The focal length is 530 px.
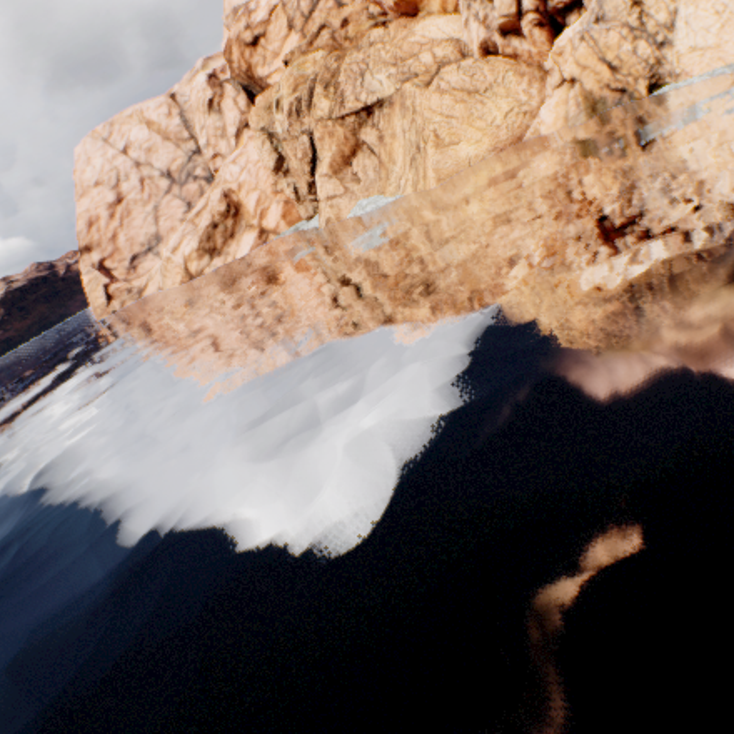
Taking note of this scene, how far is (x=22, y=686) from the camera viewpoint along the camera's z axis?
10.7 metres

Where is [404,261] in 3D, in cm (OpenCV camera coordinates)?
(169, -506, 2502)

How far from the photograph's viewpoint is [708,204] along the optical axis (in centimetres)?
1514

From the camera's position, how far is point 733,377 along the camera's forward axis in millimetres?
9134

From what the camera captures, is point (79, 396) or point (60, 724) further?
point (79, 396)

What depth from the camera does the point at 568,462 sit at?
9.18 meters

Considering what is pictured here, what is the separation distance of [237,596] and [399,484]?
3.64 metres

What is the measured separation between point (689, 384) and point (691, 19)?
98.4 feet

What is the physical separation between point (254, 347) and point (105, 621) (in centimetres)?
1436

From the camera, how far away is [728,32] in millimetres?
27893

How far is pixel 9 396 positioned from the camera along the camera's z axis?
50.7 m

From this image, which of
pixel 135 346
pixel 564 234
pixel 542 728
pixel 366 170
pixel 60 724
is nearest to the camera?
pixel 542 728

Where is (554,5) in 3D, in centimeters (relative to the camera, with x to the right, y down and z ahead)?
(1329, -2584, 3716)

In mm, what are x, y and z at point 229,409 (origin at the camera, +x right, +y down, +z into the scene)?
(-4919, 1454, 18730)

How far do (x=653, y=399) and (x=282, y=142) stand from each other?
5011cm

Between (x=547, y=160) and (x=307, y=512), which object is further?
(x=547, y=160)

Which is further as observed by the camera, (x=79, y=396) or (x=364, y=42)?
(x=364, y=42)

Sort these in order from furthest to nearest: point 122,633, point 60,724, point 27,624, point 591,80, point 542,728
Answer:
point 591,80
point 27,624
point 122,633
point 60,724
point 542,728

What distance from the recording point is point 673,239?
14311mm

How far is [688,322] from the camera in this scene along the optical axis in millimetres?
10971

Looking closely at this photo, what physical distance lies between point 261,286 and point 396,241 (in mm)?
12117

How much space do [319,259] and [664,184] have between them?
22385 mm

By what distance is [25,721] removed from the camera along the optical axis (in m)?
9.75
